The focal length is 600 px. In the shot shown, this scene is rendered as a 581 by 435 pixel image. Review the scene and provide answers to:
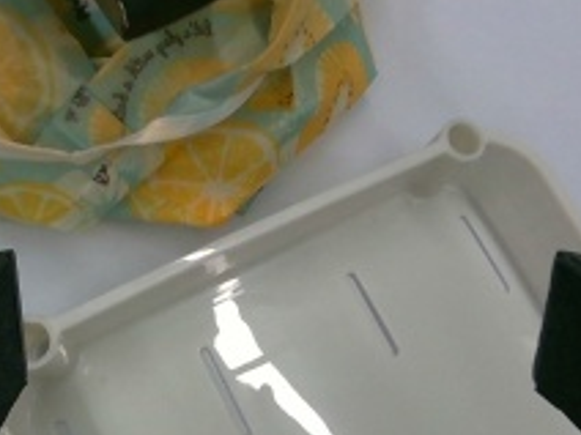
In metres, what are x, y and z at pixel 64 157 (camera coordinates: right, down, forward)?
(-0.064, -0.017, 0.163)

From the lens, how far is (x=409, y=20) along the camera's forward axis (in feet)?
0.917

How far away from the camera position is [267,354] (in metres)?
0.216

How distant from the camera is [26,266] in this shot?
0.208 m

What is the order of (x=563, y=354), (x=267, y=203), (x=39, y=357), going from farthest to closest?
(x=267, y=203) > (x=39, y=357) > (x=563, y=354)

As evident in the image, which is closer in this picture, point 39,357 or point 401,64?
point 39,357

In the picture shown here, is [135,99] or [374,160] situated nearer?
[135,99]

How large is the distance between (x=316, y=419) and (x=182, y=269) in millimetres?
77

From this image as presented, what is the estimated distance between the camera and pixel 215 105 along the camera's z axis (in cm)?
17.7

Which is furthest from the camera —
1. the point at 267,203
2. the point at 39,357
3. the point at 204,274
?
the point at 267,203

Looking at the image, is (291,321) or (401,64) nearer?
(291,321)

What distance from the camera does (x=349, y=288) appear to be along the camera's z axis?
0.231 meters

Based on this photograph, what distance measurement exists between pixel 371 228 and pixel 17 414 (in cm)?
14.6

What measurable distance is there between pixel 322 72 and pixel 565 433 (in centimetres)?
16.2

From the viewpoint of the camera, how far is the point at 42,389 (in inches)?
7.65

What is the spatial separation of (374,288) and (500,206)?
6.0 cm

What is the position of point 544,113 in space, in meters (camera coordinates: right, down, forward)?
(0.112, -0.046, 0.279)

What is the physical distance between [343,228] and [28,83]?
5.04 inches

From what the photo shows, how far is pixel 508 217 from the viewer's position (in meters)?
0.242

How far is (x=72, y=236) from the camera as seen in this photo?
0.707 feet

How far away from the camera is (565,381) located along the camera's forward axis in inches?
3.62

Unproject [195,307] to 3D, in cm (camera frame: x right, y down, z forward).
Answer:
(-3.5, 3.3, 21.6)

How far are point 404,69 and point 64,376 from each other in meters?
0.189
